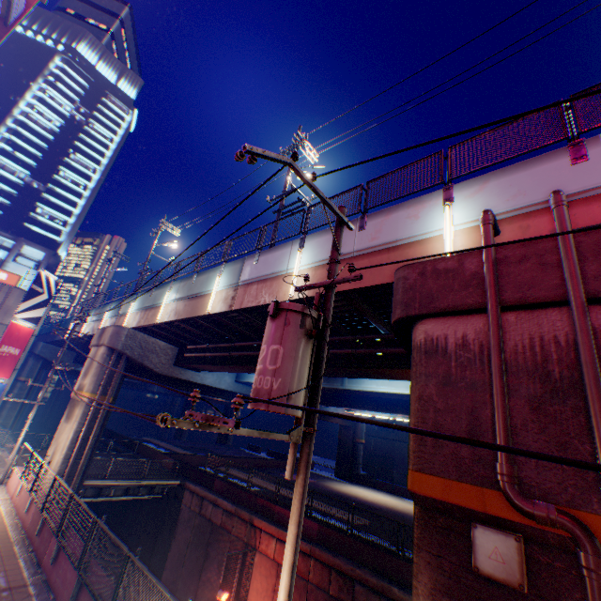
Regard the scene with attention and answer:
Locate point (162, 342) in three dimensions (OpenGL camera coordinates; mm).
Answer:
(-9378, -2849, -20484)

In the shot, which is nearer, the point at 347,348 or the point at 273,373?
the point at 273,373

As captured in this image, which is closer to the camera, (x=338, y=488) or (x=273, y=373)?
(x=273, y=373)

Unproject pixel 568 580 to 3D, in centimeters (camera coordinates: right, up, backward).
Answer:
(331, -347, -371)

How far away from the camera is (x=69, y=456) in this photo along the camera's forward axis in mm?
16484

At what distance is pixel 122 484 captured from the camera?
20203mm

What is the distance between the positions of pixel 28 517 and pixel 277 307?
15135 mm

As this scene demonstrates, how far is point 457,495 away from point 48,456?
2237 cm

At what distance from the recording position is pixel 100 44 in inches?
2303

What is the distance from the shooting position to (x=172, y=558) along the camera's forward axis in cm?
2055

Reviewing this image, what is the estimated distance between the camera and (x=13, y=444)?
24.7 meters

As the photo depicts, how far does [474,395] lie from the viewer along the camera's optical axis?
5.07m

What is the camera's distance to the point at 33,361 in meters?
35.3

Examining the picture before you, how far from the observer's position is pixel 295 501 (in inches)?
177

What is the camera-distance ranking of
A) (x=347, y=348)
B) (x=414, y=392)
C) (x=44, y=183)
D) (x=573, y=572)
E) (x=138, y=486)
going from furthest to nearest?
(x=44, y=183)
(x=138, y=486)
(x=347, y=348)
(x=414, y=392)
(x=573, y=572)

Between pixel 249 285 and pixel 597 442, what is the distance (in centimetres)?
1058

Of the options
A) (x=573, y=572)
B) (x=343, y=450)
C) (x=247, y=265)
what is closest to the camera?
(x=573, y=572)

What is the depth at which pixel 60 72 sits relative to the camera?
52.8 metres

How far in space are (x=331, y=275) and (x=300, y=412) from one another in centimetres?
271

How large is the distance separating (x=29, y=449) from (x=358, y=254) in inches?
1172

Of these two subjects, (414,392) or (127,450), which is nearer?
(414,392)

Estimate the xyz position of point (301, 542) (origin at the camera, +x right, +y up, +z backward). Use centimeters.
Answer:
(7, -1212, -1506)

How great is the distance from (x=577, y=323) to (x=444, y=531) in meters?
3.73
